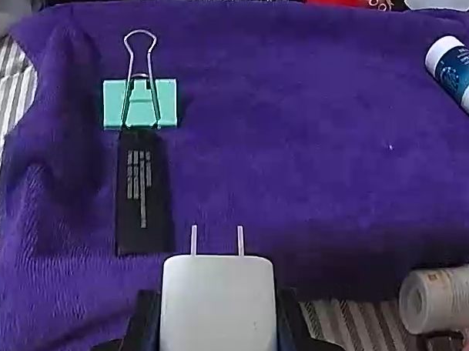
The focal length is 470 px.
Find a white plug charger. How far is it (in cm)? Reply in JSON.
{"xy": [216, 321], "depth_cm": 10.2}
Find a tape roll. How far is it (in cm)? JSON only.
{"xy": [443, 299], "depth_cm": 17.7}
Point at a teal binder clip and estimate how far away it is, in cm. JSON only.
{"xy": [142, 98], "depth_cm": 25.8}
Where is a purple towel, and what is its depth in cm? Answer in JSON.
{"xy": [316, 143], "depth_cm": 26.8}
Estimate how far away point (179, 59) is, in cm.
30.7
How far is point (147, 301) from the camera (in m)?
0.109
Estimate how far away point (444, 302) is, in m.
0.177
